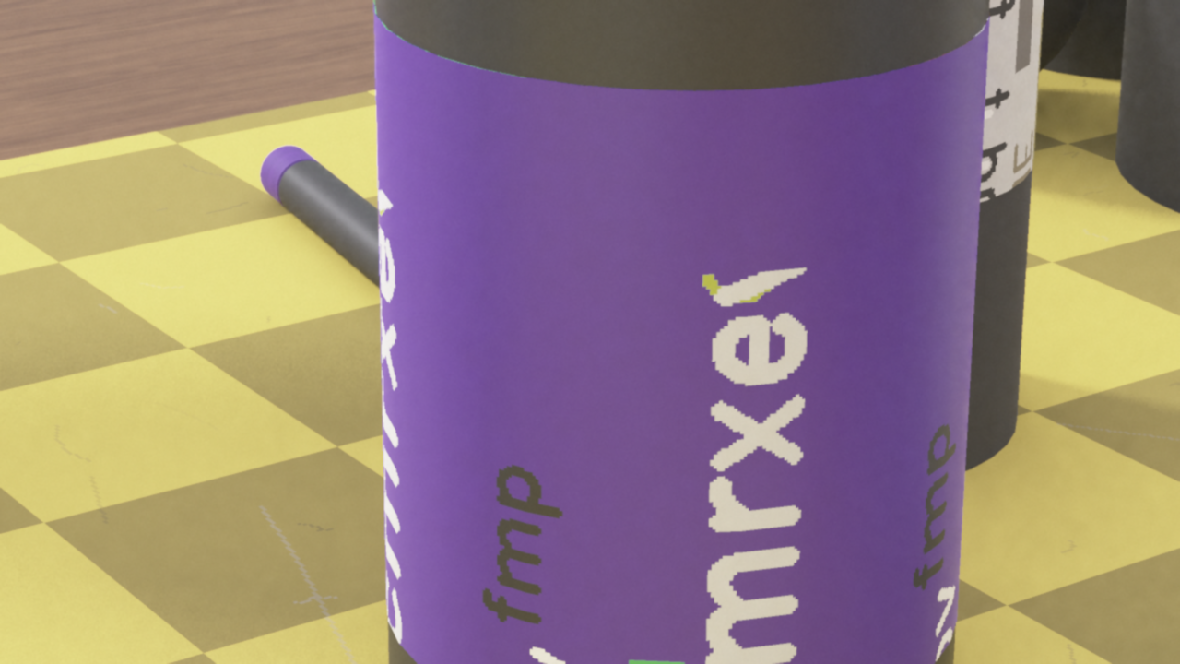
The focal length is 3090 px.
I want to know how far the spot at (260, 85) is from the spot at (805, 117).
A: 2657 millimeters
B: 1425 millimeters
A
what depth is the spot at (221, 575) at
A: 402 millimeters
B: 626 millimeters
A
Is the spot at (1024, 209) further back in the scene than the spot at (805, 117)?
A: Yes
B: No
A
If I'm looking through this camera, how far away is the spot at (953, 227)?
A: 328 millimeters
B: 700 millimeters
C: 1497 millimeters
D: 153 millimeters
A
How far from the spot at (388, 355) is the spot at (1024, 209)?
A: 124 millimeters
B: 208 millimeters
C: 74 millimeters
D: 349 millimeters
A
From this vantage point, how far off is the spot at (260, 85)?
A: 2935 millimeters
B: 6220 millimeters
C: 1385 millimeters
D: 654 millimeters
A
